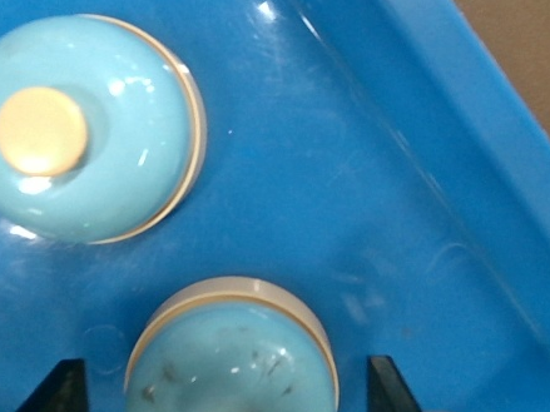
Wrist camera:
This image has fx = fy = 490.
Q1. How far do you reckon the surface at x=323, y=323 is from the surface at x=261, y=49? [cm]
A1. 8.7 cm

Q2. Give me the range from the camera to the surface at x=261, y=49. [cm]
A2. 14.3 cm

Q3. Straight-line distance, the surface at x=169, y=133 to the surface at x=85, y=19? [cm]
A3. 3.6 cm

Q4. How long would a straight line from the surface at x=187, y=153 to the surface at x=310, y=345 be? [cm]
A4. 6.1 cm

Q5. i need the depth for the surface at x=323, y=323
[cm]
A5. 15.6 cm

Q6. Which of the surface at x=187, y=153 and the surface at x=19, y=337 is at the greater distance from the camera?
A6. the surface at x=19, y=337

Q7. Depth estimate for the surface at x=85, y=19, please. [cm]
A7. 11.8 cm

